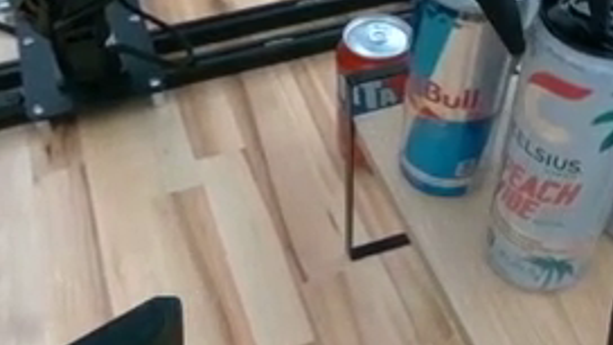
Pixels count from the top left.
What's the depth of pixel (x=203, y=107) in this frame?
1. 1.09 m
2. 0.44 m
3. 0.28 m
4. 0.69 m
=> 4. 0.69 m
What's the distance to the tall pale can near (x=566, y=125) from the camera position?
1. 0.28 m
2. 0.53 m
=> 1. 0.28 m
How far does pixel (x=501, y=213) lie from the point of view of this shot?
1. 0.22 m
2. 0.57 m
3. 0.35 m
4. 0.91 m
=> 3. 0.35 m
Based on this photo, what's the distance between pixel (x=203, y=107) and the tall pale can near (x=566, y=125)?
1. 0.46 m
2. 0.28 m
=> 1. 0.46 m
What's the distance to pixel (x=314, y=109) from the camera position?
1. 0.69 m
2. 1.85 m
3. 0.42 m
4. 1.13 m
=> 1. 0.69 m
How far back from the lens is pixel (x=28, y=37)?
1. 0.44 m
2. 0.74 m
=> 2. 0.74 m
Work out how far pixel (x=501, y=213) is from pixel (x=314, y=109).
1. 0.16 m
2. 0.36 m
3. 0.78 m
=> 2. 0.36 m
Now find how far pixel (x=321, y=190) is from pixel (x=28, y=37).
1. 0.35 m
2. 0.16 m
=> 1. 0.35 m
